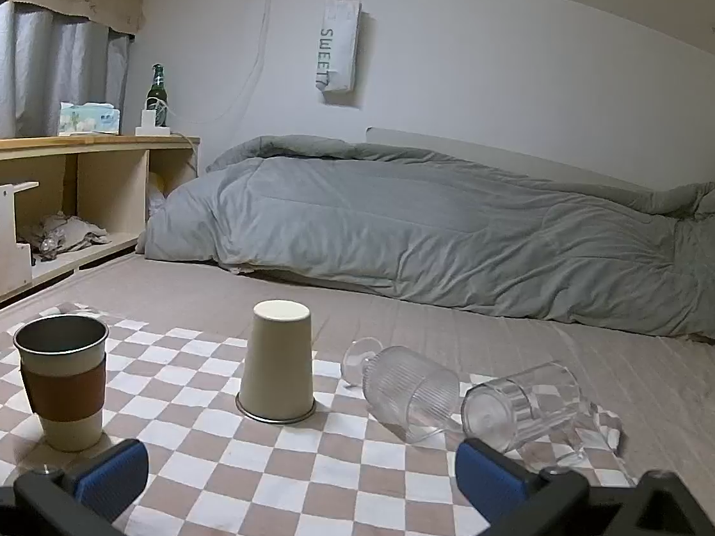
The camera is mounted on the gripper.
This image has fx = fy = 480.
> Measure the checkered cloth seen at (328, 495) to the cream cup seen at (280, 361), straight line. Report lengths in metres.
0.139 meters
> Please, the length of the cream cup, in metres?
0.121 meters
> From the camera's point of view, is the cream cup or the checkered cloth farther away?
The cream cup
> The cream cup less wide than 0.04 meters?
No
